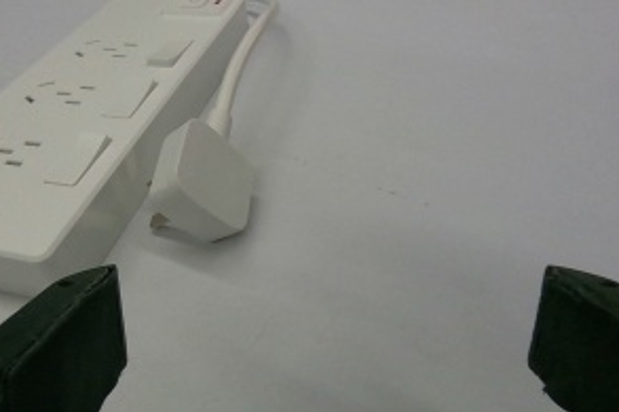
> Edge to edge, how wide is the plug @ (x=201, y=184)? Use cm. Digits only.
3.7
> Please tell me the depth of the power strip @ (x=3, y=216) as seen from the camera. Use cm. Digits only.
16.1
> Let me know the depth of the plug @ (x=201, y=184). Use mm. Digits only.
161
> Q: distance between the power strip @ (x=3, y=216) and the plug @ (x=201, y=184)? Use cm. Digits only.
7.1
